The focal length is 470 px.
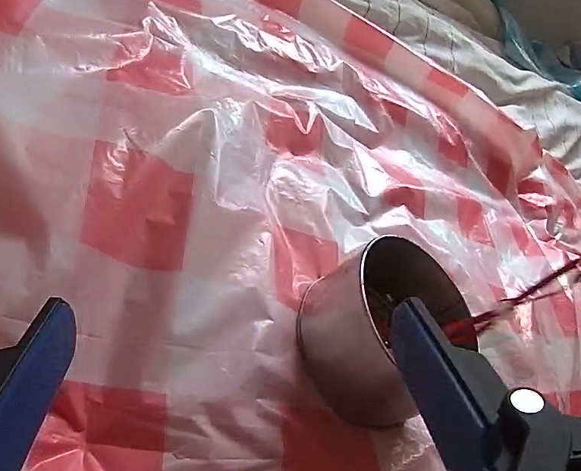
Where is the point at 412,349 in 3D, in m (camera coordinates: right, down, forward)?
(0.030, 0.028, 0.111)

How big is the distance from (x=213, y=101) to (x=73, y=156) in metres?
0.106

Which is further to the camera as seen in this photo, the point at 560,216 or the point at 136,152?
the point at 560,216

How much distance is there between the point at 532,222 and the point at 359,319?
1.600 feet

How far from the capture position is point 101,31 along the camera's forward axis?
0.832 ft

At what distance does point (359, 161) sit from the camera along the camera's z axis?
37.3 cm

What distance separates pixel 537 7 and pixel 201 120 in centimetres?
124.2

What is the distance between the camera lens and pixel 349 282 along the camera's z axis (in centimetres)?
22.9

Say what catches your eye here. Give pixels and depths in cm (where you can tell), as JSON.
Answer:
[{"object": "red cord", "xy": [536, 291]}, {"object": "round metal tin", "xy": [348, 354], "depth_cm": 22.0}, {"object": "red-and-white checked plastic sheet", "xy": [83, 142], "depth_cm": 19.9}]

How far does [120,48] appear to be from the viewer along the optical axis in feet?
0.836

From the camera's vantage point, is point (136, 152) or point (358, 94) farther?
point (358, 94)

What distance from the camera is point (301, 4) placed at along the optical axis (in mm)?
450

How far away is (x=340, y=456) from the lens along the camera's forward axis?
217mm

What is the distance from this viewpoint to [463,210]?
44.5 centimetres

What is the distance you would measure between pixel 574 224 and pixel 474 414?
2.428 ft

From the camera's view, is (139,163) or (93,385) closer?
(93,385)

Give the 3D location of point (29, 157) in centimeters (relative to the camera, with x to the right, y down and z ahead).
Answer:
(-11.2, -3.2, 17.8)

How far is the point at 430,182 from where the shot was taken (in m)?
0.433
